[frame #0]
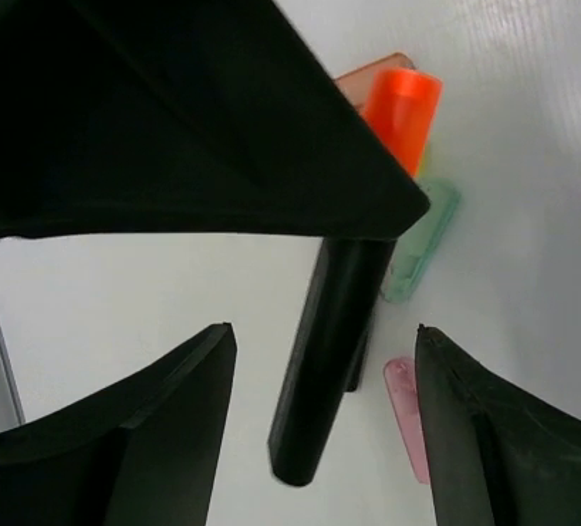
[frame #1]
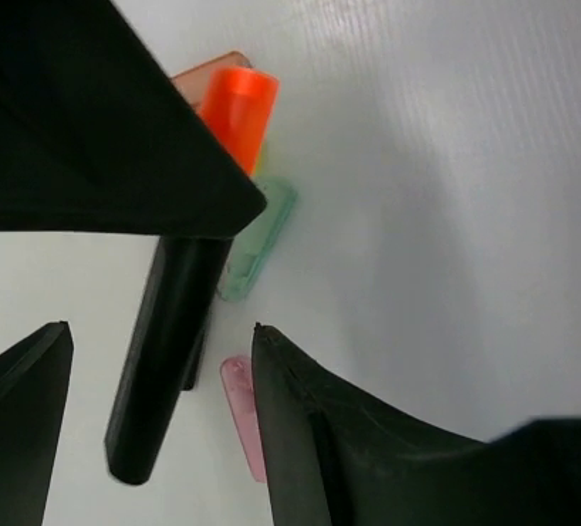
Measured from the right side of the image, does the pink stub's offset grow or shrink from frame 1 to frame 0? Shrink.
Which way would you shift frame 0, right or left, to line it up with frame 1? Left.
